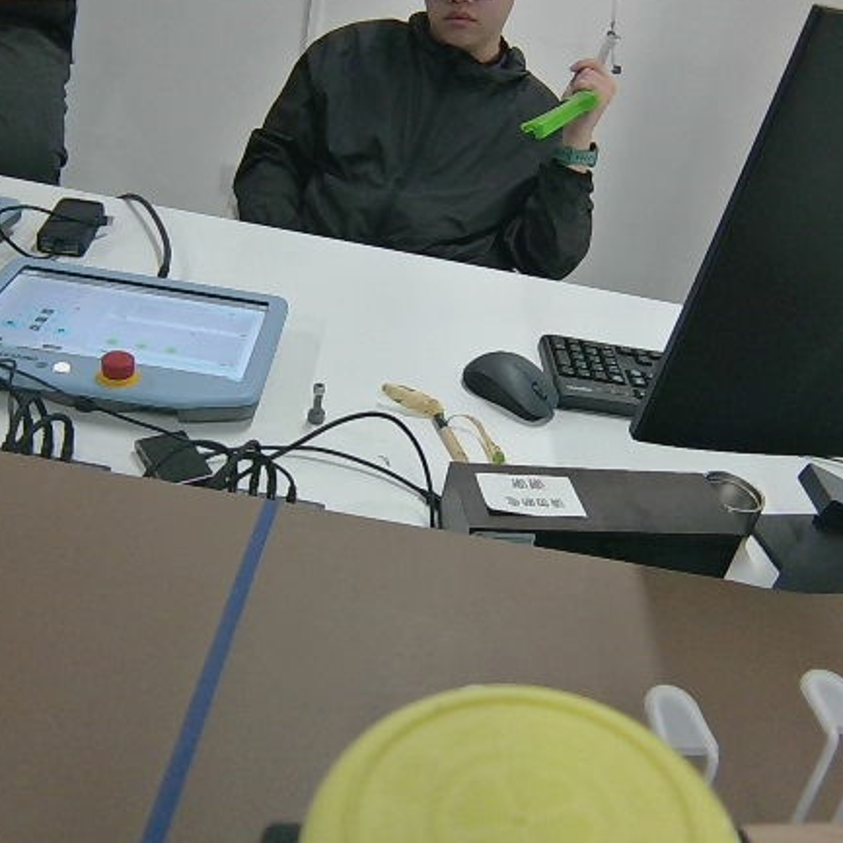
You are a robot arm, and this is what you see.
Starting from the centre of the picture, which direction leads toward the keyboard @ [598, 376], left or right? right
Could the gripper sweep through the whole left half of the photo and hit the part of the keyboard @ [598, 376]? no
